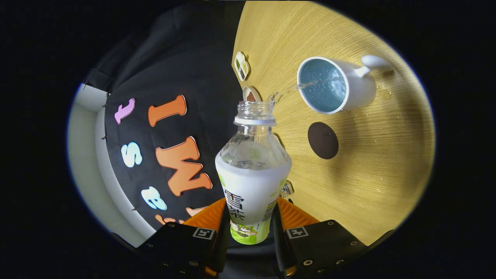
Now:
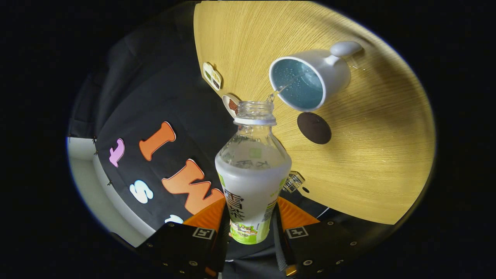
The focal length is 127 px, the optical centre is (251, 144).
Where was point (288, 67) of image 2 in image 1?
[318, 70]
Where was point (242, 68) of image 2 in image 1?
[274, 64]
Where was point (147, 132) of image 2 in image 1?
[160, 100]
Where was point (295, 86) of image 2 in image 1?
[319, 90]
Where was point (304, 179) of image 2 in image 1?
[294, 191]
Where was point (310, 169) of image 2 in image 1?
[303, 182]
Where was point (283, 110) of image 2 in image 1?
[298, 115]
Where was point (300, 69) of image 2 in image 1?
[328, 77]
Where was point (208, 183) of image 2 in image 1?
[200, 165]
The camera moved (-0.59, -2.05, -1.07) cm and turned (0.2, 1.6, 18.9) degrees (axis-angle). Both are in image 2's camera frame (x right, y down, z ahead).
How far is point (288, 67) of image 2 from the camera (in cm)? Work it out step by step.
Same point in image 1: (318, 70)
Lens distortion: too large to triangulate
Depth ≈ 15.8 cm
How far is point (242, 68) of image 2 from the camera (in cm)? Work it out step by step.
Same point in image 1: (274, 64)
Lens distortion: too large to triangulate
Depth ≈ 34.3 cm
